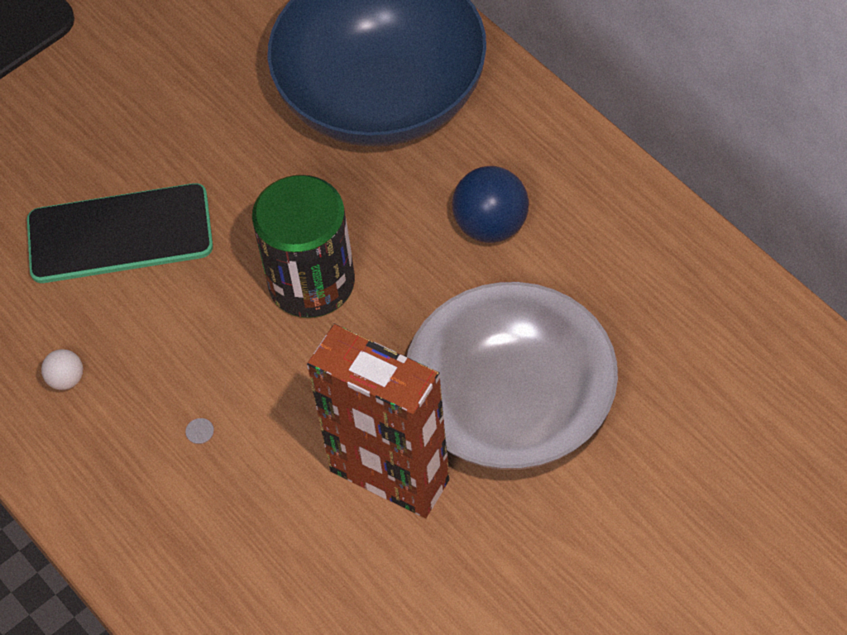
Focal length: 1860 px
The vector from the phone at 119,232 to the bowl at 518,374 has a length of 0.37 metres.
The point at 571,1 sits 2.03 metres from the camera.
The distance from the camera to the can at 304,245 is 1.47 metres.
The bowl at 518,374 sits 1.52 metres from the camera.
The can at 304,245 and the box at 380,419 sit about 0.19 metres from each other.
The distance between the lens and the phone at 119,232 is 1.61 metres.
